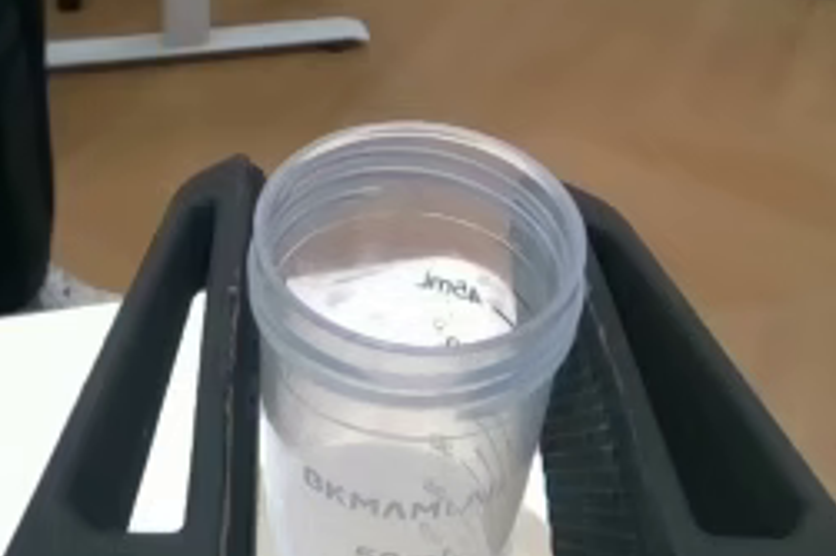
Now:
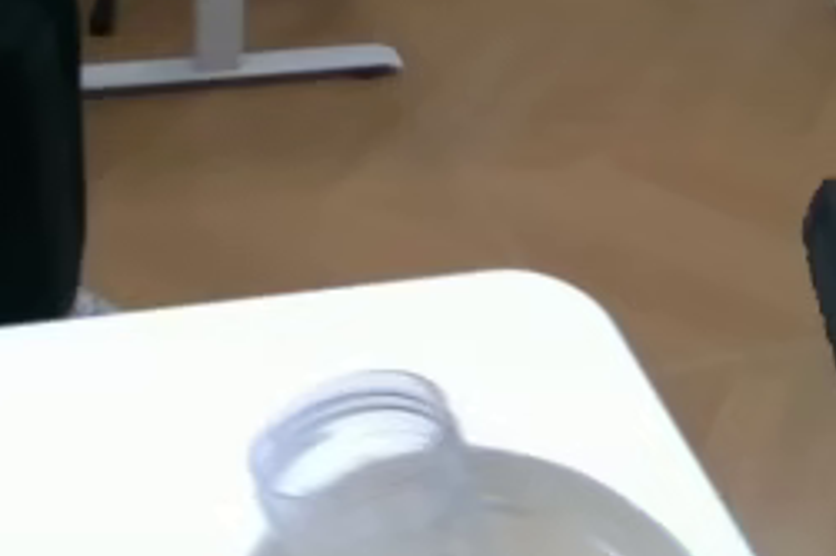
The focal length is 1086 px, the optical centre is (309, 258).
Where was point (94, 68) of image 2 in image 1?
[62, 45]
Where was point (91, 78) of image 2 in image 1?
[58, 55]
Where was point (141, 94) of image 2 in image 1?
[108, 71]
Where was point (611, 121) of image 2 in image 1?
[576, 92]
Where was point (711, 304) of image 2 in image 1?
[672, 273]
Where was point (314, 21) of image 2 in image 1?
out of view
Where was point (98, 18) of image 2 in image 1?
out of view
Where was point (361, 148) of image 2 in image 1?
[329, 122]
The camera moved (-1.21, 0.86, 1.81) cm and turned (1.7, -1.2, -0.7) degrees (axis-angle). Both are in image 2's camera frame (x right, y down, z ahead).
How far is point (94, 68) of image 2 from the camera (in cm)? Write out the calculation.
Same point in image 1: (62, 45)
Lens distortion: small
With the camera's turn undone = (62, 45) rotated by (-1.7, 1.2, 0.7) degrees = (89, 76)
Parallax in y = 76 - 68 = 8 px, too small to triangulate
Estimated depth ≈ 167.2 cm
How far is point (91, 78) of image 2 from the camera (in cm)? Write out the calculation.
Same point in image 1: (58, 55)
Lens distortion: small
With the camera's turn undone = (58, 55) rotated by (-1.7, 1.2, 0.7) degrees = (85, 86)
Parallax in y = 86 - 78 = 8 px, too small to triangulate
Estimated depth ≈ 165.0 cm
